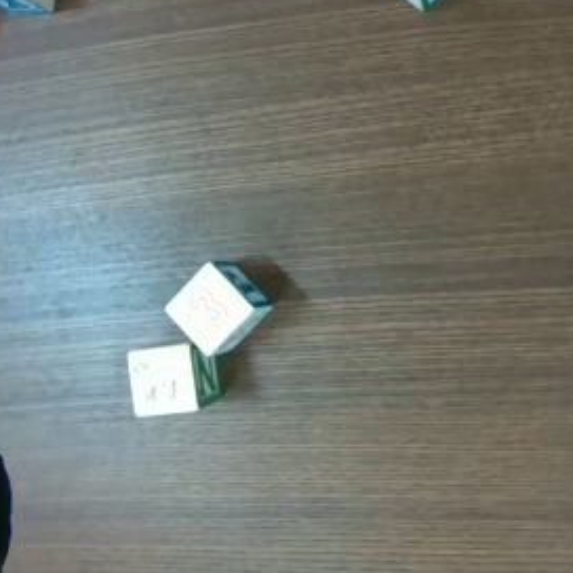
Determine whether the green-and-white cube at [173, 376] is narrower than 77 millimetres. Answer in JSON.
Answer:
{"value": true}
